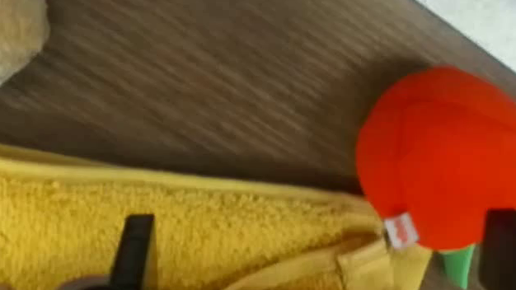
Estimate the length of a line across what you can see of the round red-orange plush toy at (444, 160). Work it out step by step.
True size ~ 5.7 cm
Opposite edges: (387, 240), (498, 88)
Size in pixels = sqrt((498 - 387)**2 + (240 - 88)**2) = 188 px
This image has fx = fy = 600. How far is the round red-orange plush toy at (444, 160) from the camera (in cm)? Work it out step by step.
Distance from the camera = focal length * true size / size in pixels = 600 * 5.7 / 188 = 18.2 cm
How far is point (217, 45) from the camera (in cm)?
19.1
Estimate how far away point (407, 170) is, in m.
0.18
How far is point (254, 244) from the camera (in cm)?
20.9
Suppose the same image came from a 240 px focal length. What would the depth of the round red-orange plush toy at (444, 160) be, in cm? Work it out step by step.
Distance from the camera = focal length * true size / size in pixels = 240 * 5.7 / 188 = 7.3 cm
